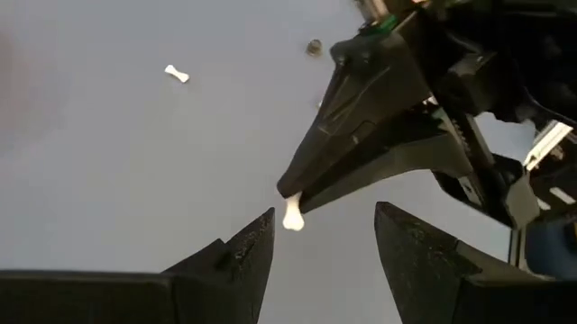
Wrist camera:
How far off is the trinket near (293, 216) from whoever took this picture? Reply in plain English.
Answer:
Estimated at 0.133 metres.
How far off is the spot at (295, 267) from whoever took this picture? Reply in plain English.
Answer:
Estimated at 0.264 metres.
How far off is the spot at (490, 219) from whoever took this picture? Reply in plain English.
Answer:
Estimated at 0.371 metres.
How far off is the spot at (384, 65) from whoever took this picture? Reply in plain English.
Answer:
Estimated at 0.117 metres.
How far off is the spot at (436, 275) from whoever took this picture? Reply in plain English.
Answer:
Estimated at 0.067 metres.
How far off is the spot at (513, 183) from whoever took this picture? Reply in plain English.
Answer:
Estimated at 0.143 metres.
